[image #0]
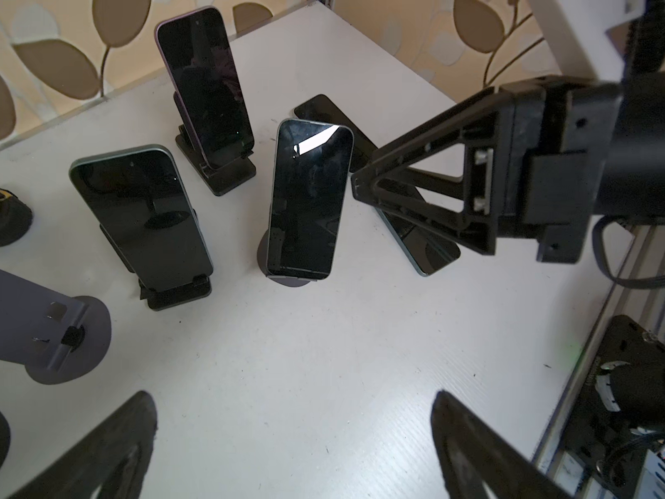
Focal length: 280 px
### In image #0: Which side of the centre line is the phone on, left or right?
left

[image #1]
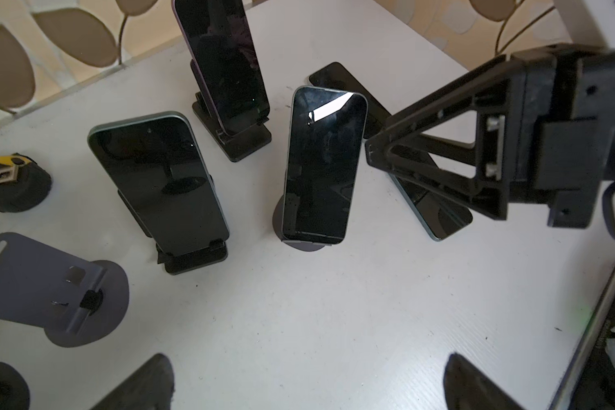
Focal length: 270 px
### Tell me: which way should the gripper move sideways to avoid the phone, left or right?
right

